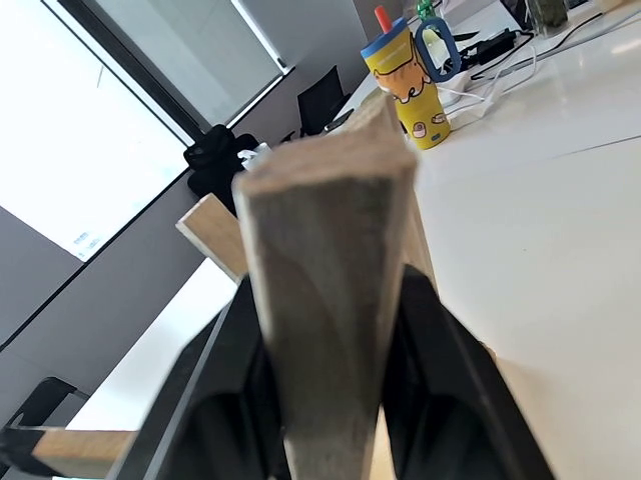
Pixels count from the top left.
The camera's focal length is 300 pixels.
- Estimate the camera's range to the spot at (604, 120). Give it in millimeters. A rough figure will do. Don't use digits.
- three hundred fifty-eight millimetres
- Distance between the spot at (385, 370) and the spot at (330, 455) please
Give it in millimeters. A rough figure will do. Don't use digits.
- thirty millimetres
- Given the spot at (514, 111) and the spot at (385, 370), return the one closer to the camera.
- the spot at (385, 370)
- farther from camera: the spot at (545, 92) or the spot at (330, 455)?
- the spot at (545, 92)
- More than 300 millimetres between the camera and the spot at (486, 140)?
- yes
- Distance of the spot at (553, 384) from the lens, in millimeters? A rough figure will do. Don't use digits.
- two hundred eighteen millimetres
- Give me the direct distance from the spot at (514, 111) to the spot at (604, 120). Give it in millimeters. A rough figure will do. Don't use digits.
- one hundred fifty-five millimetres
- Length of the straight line joining the spot at (486, 140) and the spot at (545, 92), in millimeters? A rough figure will do. Don't use digits.
- one hundred fifteen millimetres
